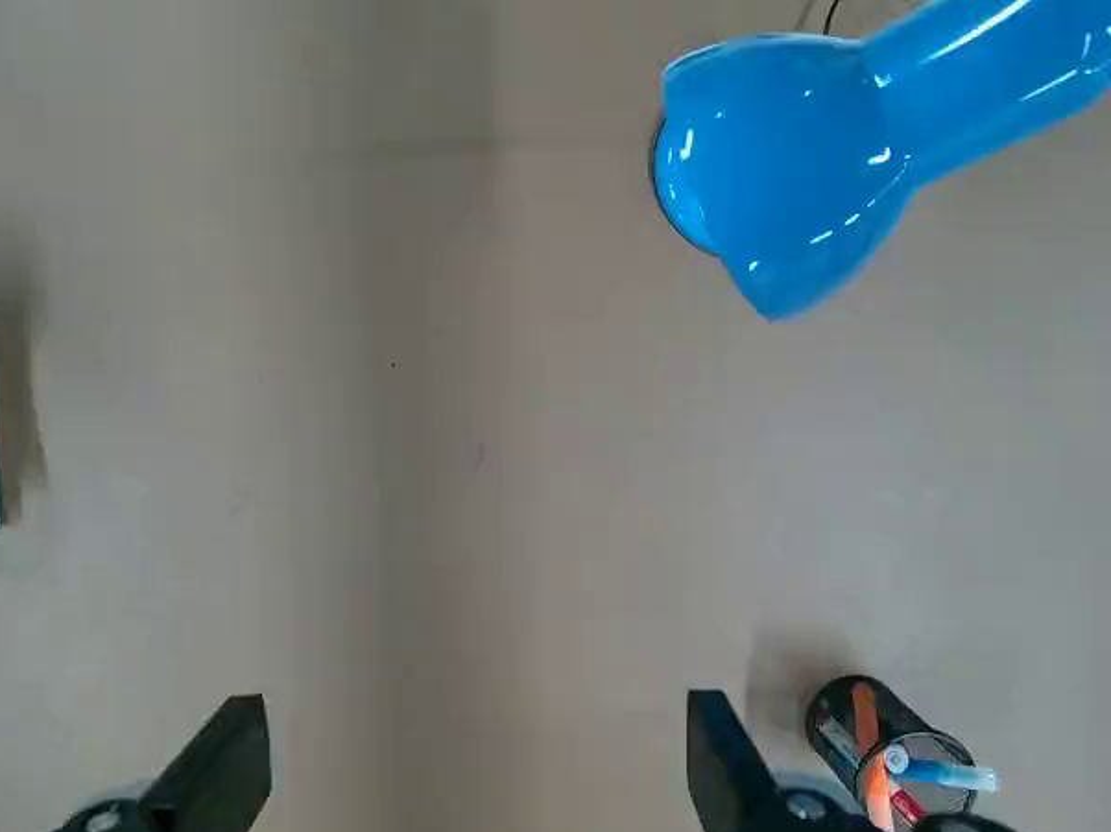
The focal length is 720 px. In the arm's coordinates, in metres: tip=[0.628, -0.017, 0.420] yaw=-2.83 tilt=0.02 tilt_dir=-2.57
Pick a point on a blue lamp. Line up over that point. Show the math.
Blue lamp: at (798, 142)
Where the gripper would land: (503, 457)
Error right in the image ≈ 0.102 m
Error up in the image ≈ 0.144 m
Image right, in the arm's axes = (cos(yaw), sin(yaw)) = (cos(-2.83), sin(-2.83)) = (-0.952, -0.307)
Image up, in the arm's axes = (-sin(yaw), cos(yaw)) = (0.307, -0.952)
Move = error right × image right + error up × image up = 0.102 × (-0.952, -0.307) + 0.144 × (0.307, -0.952) = (-0.053, -0.168) m
Goal = tip + move = (0.628, -0.017) + (-0.053, -0.168) = (0.575, -0.185) m
Distance to move = √((-0.053)² + (-0.168)²) = 0.176 m
Lined up to begin with (within 0.02 m)? 0.176 ≥ 0.02, so no
